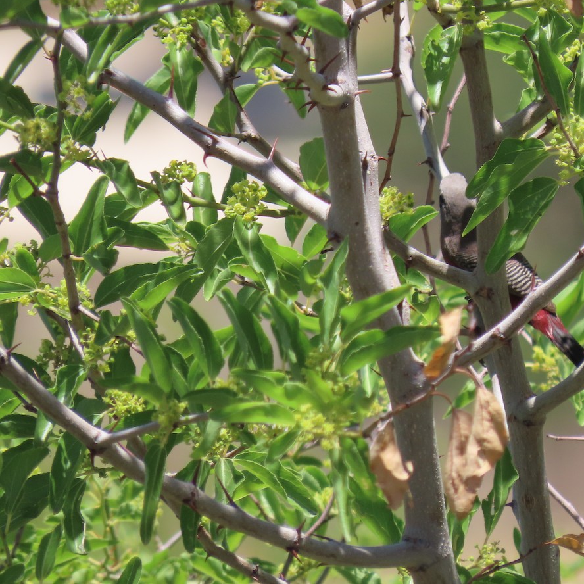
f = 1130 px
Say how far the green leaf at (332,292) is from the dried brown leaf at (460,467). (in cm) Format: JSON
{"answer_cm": 9.1}

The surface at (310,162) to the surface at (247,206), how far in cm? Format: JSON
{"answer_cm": 5.9}

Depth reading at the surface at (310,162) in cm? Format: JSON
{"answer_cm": 58.5}

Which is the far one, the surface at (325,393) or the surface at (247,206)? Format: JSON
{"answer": "surface at (247,206)"}

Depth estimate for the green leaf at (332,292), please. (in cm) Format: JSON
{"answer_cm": 48.2}

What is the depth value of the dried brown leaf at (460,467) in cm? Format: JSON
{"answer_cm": 47.3}

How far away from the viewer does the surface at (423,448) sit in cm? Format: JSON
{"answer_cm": 54.0}

